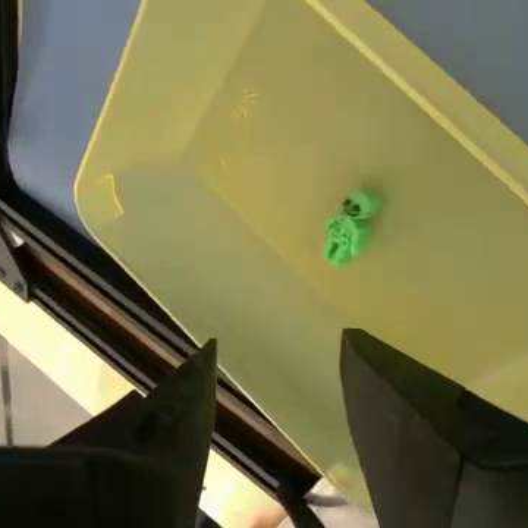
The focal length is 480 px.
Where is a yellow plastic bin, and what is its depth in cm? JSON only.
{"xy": [282, 107], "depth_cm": 20.0}
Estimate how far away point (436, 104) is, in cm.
12.2
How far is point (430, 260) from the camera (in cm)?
19.5
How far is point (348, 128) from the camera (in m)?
0.189
